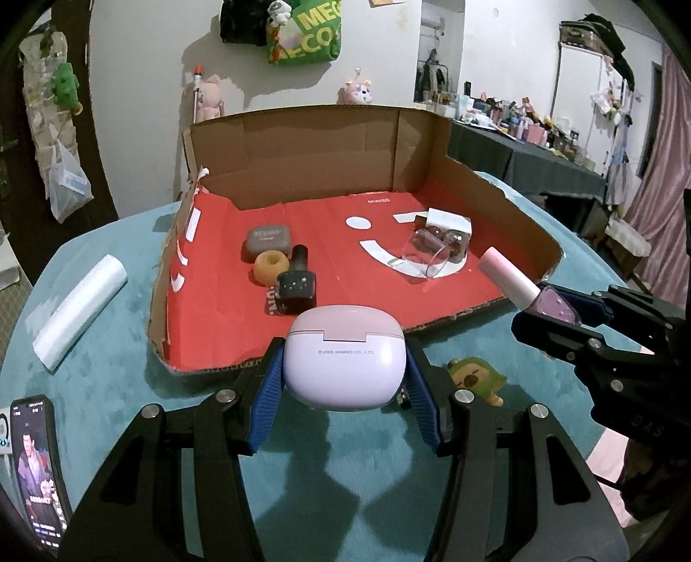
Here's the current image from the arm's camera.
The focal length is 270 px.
What distance separates the point at (x=355, y=56) from the camera in centimetres? Return JSON.
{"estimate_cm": 98.7}
Camera distance of the point at (x=286, y=252) in centimetres? Return JSON.
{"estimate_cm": 27.1}
Is the distance from the camera to the point at (x=398, y=88) smaller than the distance from the camera to the point at (x=327, y=394)? Return JSON.
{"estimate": false}
Figure out whether the point at (x=517, y=358) or the point at (x=476, y=195) is nearer the camera. Return JSON.
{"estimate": "point at (x=517, y=358)"}
